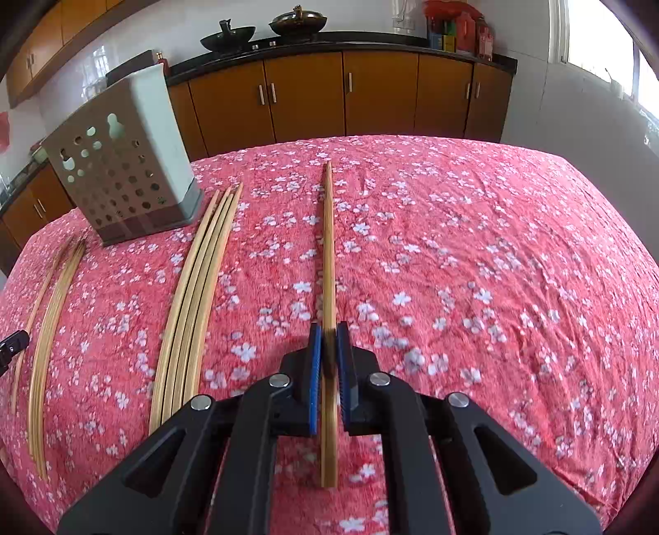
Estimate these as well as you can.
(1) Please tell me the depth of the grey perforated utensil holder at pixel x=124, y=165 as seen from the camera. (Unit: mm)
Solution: 140mm.
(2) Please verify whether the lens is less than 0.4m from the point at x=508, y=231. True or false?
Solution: True.
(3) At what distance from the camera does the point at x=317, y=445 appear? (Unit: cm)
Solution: 9.4cm.
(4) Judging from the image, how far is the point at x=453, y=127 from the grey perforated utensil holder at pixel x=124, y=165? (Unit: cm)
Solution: 166.4cm.
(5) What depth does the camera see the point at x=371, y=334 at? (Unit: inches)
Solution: 5.1in.
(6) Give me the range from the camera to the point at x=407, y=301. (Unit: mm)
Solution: 140mm.
